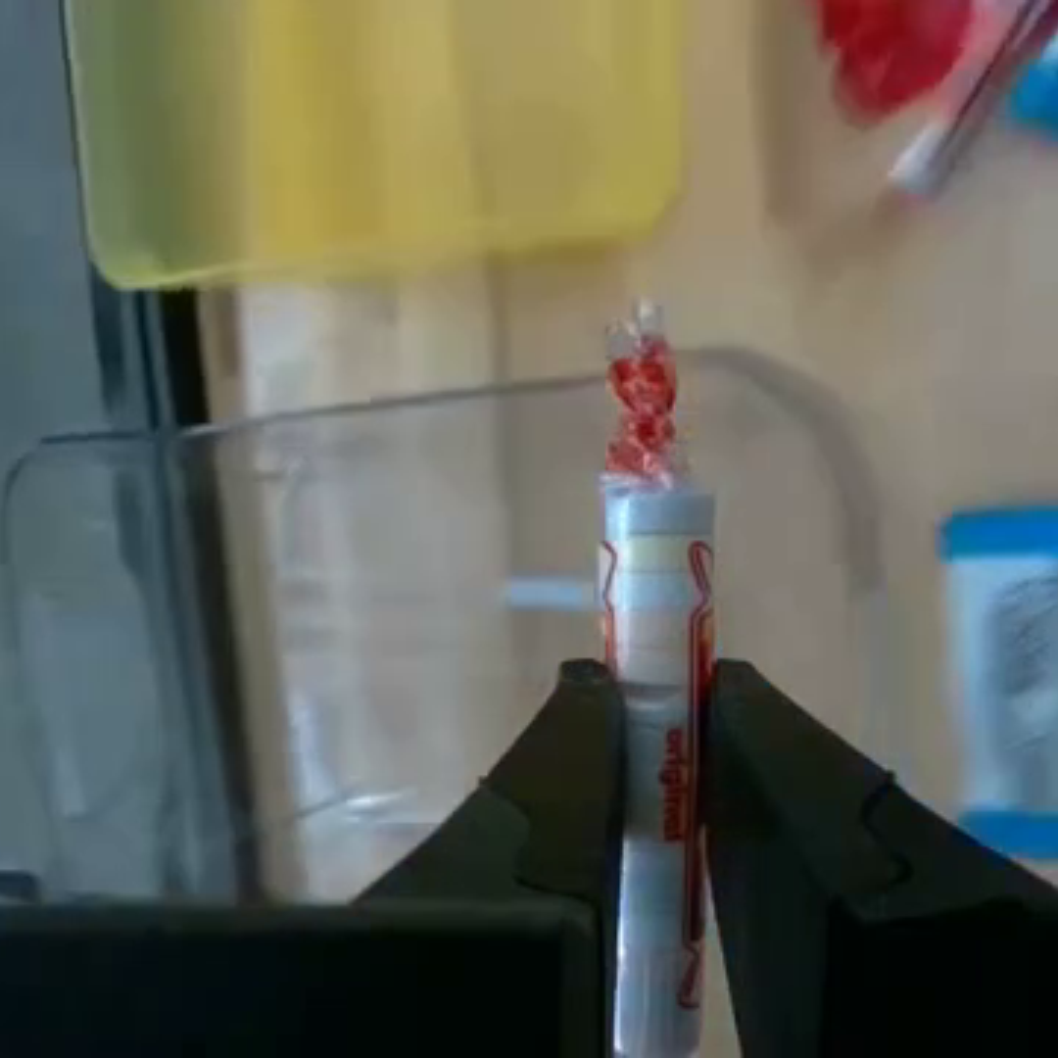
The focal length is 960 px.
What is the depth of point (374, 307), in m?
0.338
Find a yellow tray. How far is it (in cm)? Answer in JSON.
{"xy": [333, 136], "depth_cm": 33.6}
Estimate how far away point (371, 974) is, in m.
0.035
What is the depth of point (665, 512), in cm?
10.3
